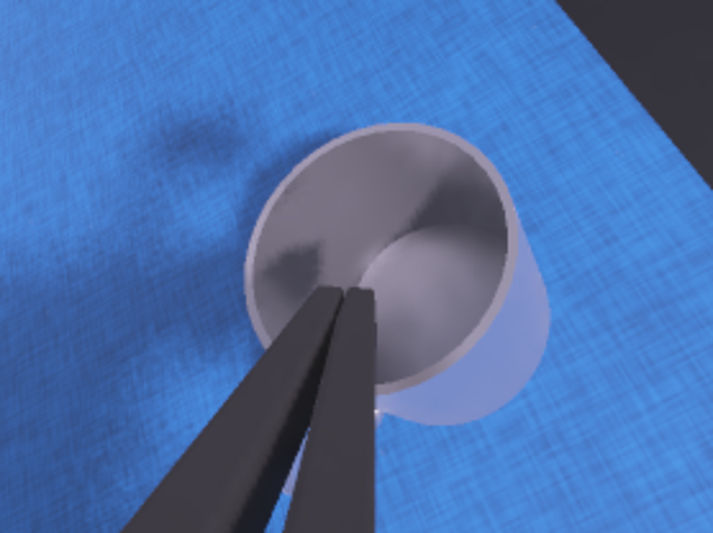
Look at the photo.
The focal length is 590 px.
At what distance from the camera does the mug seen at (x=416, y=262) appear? 0.263 metres
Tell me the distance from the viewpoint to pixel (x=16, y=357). 0.347 metres
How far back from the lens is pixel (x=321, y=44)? 0.339 metres
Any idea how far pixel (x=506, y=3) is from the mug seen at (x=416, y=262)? 0.149 metres
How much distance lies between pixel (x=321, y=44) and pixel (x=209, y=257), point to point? 0.137 metres
